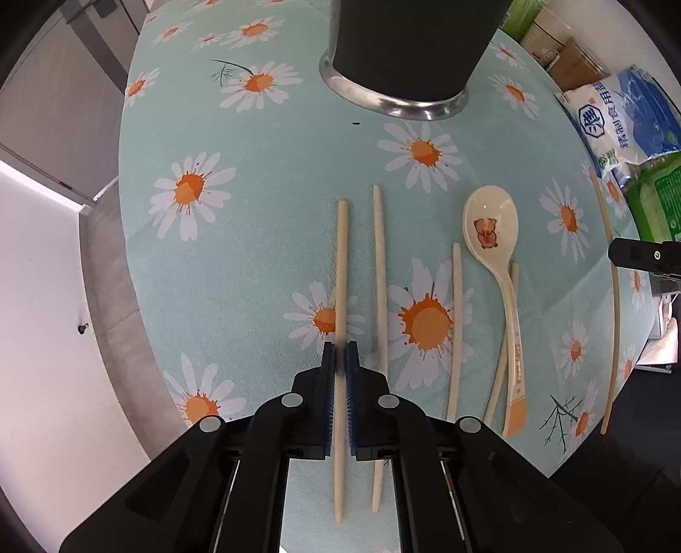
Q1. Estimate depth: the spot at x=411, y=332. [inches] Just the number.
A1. 5.2

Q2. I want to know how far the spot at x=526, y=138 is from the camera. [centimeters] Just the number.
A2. 15.3

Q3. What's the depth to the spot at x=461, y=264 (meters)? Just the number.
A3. 0.138

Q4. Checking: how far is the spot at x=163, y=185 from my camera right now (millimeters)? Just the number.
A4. 135

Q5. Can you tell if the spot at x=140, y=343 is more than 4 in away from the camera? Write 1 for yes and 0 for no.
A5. 1

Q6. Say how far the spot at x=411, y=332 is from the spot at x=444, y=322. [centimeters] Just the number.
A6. 2.0

